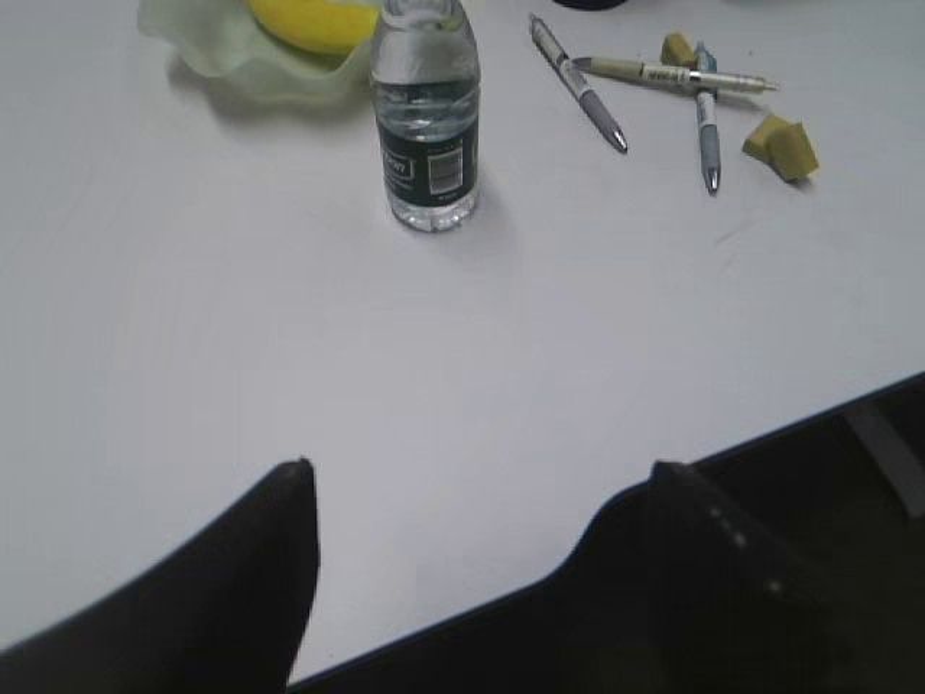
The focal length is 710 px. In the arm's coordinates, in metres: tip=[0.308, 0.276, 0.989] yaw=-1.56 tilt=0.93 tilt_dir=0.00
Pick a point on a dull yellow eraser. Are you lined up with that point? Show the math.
Dull yellow eraser: at (791, 152)
Where the gripper would land if lowered vertically: (464, 685)
Gap right in the image ≈ 0.202 m
Gap up in the image ≈ 0.297 m
Image right, in the arm's axes = (cos(yaw), sin(yaw)) = (cos(-1.56), sin(-1.56)) = (0.011, -1.000)
Image up, in the arm's axes = (-sin(yaw), cos(yaw)) = (1.000, 0.011)
Move = gap right · image right + gap up · image up = 0.202 · (0.011, -1.000) + 0.297 · (1.000, 0.011) = (0.299, -0.199) m
New position = tip + move = (0.308, 0.276) + (0.299, -0.199) = (0.607, 0.077) m
Distance to move = √(0.299² + (-0.199)²) = 0.359 m
Lined up (within 0.02 m)? 0.359 ≥ 0.02, so no
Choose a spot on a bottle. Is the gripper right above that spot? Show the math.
Bottle: at (425, 54)
Where the gripper would land if lowered vertically: (464, 685)
Gap right in the image ≈ -0.021 m
Gap up in the image ≈ 0.259 m
Image right, in the arm's axes = (cos(yaw), sin(yaw)) = (cos(-1.56), sin(-1.56)) = (0.011, -1.000)
Image up, in the arm's axes = (-sin(yaw), cos(yaw)) = (1.000, 0.011)
Move = gap right · image right + gap up · image up = -0.021 · (0.011, -1.000) + 0.259 · (1.000, 0.011) = (0.259, 0.024) m
New position = tip + move = (0.308, 0.276) + (0.259, 0.024) = (0.567, 0.300) m
Distance to move = √(0.259² + 0.024²) = 0.260 m
Lined up (within 0.02 m)? 0.260 ≥ 0.02, so no
